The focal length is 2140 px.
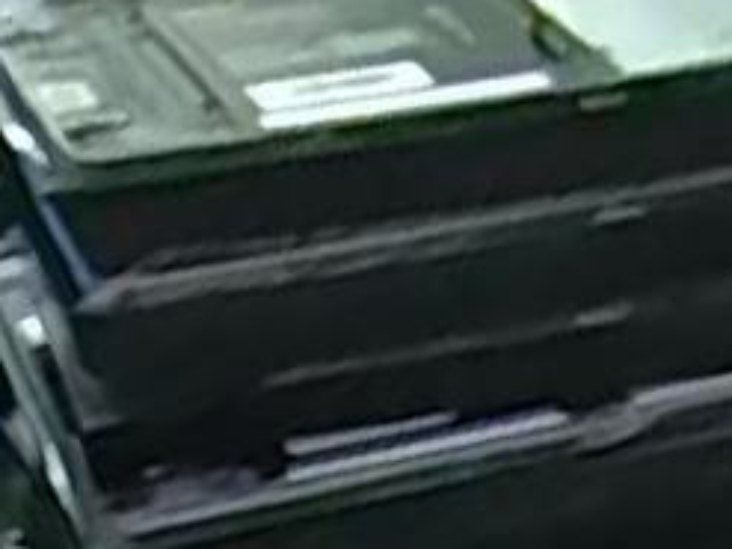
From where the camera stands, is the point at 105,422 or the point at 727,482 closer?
the point at 105,422

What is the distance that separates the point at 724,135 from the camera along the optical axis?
1.733 ft

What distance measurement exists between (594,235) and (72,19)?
146 mm

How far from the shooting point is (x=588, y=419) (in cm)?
54.7

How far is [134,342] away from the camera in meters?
0.495

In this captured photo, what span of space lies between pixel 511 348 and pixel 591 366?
25 mm

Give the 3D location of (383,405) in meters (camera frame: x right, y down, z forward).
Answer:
(0.004, 0.032, 0.531)

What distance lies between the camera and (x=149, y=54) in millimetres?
547

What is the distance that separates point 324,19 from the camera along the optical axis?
56.3 cm

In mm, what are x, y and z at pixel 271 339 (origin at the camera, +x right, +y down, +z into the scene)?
(-22, 15, 505)

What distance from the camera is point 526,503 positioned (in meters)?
0.544

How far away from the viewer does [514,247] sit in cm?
52.0

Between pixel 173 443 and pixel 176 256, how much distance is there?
5.2cm

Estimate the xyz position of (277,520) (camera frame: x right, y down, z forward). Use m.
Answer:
(-0.021, 0.059, 0.512)

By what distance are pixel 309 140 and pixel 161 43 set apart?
0.075m

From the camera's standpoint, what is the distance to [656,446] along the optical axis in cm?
54.8

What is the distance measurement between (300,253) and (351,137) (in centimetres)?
2.9

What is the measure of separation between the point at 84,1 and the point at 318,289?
11.8 cm

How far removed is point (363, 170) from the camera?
1.635 ft
